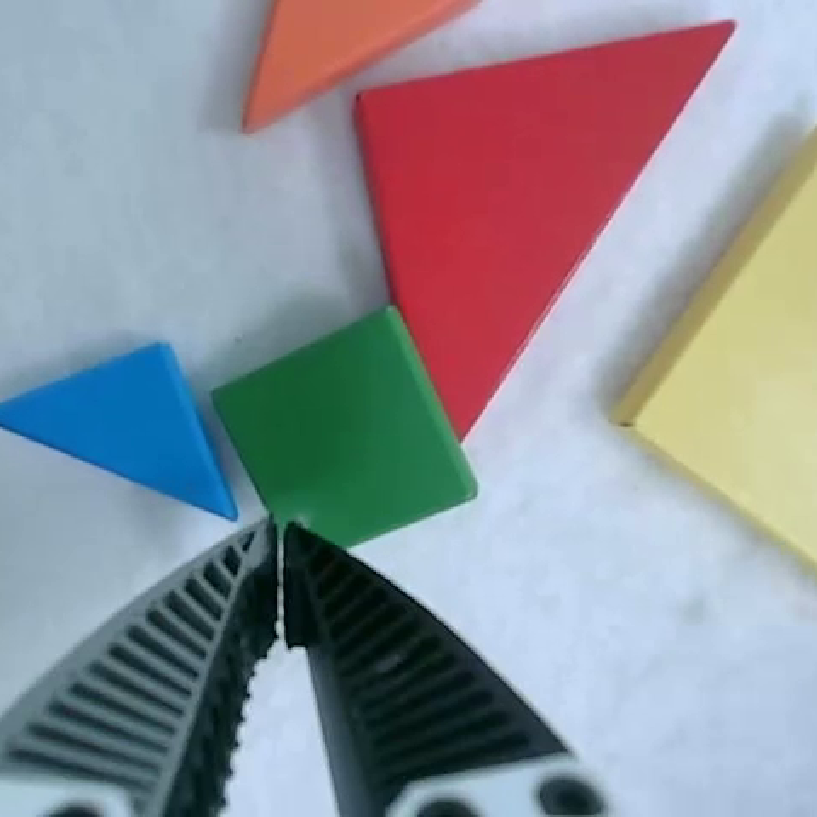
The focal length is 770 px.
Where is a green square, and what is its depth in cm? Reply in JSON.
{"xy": [348, 426], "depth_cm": 12.6}
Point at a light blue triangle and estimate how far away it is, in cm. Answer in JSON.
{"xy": [118, 426], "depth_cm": 12.8}
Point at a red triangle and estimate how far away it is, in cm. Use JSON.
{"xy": [509, 188], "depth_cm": 12.8}
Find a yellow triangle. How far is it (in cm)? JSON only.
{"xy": [773, 400], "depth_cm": 13.3}
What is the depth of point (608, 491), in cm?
14.2
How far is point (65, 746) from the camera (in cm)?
8.6
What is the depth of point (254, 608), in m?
0.11
